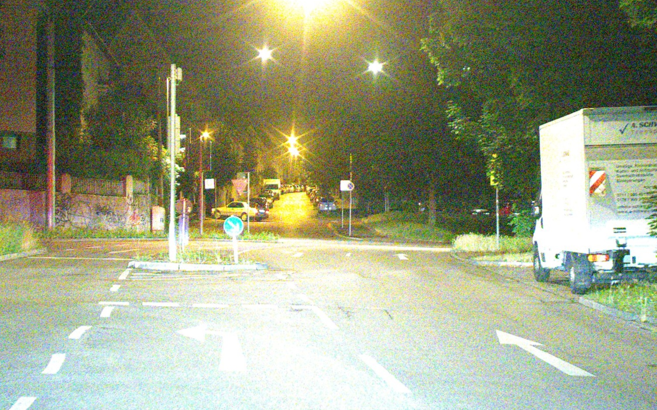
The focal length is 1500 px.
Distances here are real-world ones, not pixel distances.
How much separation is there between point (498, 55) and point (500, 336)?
64.6 feet

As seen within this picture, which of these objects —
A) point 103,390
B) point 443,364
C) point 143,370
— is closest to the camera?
point 103,390

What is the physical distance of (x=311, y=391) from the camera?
1203 centimetres

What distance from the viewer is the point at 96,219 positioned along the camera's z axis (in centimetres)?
6268

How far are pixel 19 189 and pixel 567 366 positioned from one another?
155 ft

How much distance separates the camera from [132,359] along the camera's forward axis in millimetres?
13935

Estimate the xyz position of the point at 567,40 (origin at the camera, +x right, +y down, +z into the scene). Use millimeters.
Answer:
(5441, -3738, 34307)

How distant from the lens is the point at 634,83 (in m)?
35.3

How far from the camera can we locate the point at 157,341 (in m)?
15.7

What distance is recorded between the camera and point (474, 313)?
69.0 feet

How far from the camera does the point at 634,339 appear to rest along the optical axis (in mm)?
17627

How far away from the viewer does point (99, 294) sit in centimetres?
2295

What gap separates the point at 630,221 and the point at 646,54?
13056 mm

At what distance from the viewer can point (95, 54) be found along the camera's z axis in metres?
77.8

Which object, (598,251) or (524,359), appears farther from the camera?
(598,251)

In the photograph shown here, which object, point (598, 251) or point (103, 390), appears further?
point (598, 251)

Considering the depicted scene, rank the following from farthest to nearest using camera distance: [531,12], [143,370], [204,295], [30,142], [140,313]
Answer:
[30,142], [531,12], [204,295], [140,313], [143,370]

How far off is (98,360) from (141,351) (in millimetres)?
889

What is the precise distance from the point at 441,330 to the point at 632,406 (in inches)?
275

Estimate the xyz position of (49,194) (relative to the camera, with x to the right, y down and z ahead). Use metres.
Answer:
(-11.29, -0.41, 60.58)

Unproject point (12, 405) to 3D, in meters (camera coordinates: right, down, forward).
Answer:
(-2.28, 1.43, 10.76)

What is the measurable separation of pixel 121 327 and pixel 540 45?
19059 mm

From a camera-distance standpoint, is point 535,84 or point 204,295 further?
point 535,84
